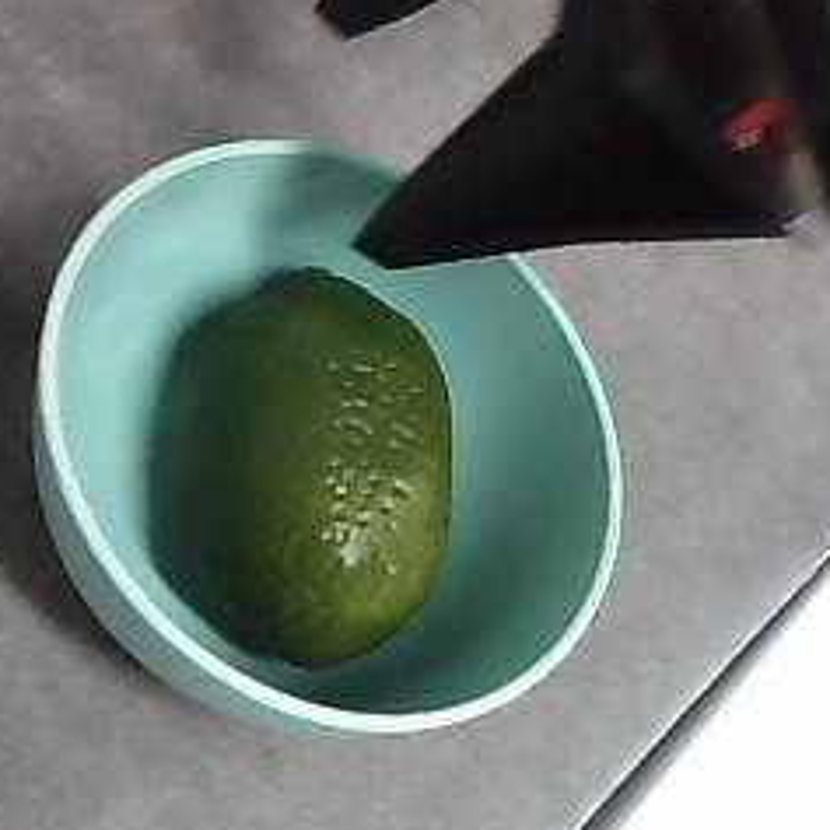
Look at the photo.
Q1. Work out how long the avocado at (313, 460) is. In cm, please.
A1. 8.0 centimetres

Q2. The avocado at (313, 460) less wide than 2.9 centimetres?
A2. no

